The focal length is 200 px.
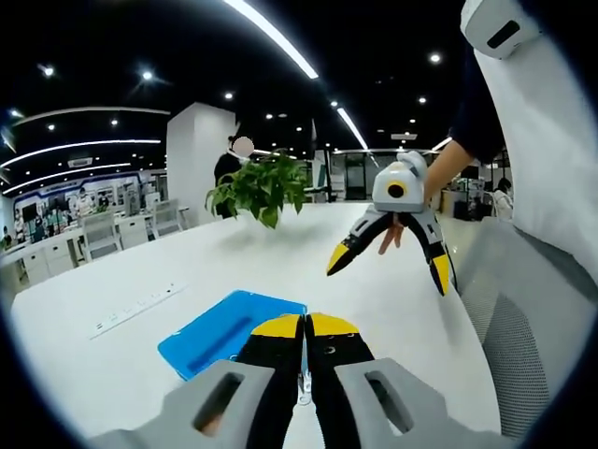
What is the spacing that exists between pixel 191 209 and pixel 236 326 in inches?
124.52

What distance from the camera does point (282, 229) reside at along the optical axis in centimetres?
89.5

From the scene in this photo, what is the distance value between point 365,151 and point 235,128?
3.642 meters

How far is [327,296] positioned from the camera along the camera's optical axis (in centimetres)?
34.9

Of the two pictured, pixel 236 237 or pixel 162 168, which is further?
pixel 162 168

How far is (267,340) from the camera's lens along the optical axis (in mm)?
78

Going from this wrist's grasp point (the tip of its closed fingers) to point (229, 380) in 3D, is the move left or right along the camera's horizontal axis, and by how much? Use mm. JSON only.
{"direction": "left", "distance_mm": 28}

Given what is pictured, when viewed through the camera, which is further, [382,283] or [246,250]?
[246,250]

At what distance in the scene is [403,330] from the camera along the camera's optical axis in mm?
231

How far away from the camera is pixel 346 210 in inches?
53.09

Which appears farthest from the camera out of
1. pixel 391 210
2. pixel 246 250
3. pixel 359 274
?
pixel 246 250

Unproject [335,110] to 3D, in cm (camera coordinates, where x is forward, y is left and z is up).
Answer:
(389.1, -74.0, 258.9)

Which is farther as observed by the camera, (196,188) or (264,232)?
(196,188)

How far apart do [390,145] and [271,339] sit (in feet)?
20.397

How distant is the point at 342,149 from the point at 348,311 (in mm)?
5992

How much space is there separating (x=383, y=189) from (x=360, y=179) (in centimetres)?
565.6

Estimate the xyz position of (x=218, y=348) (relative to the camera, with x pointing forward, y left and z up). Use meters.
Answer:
(0.213, 0.116, -0.168)

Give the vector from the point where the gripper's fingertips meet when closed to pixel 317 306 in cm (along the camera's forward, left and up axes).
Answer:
(20.6, -2.1, -8.2)

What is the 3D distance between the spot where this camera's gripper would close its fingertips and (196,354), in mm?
192

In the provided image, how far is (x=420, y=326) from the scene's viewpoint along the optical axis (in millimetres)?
230

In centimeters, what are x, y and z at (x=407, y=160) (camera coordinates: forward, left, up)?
(24.3, -15.0, 9.3)

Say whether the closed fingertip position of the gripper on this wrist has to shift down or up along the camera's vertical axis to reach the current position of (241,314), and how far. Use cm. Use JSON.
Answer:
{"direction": "down", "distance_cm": 8.1}

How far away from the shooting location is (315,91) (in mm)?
3230

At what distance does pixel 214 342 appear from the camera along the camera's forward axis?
0.218 m

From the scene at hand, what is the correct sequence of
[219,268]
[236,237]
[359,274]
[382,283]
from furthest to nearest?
[236,237] > [219,268] > [359,274] > [382,283]

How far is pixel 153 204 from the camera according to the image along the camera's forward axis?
2149 millimetres

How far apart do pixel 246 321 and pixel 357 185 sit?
5.717m
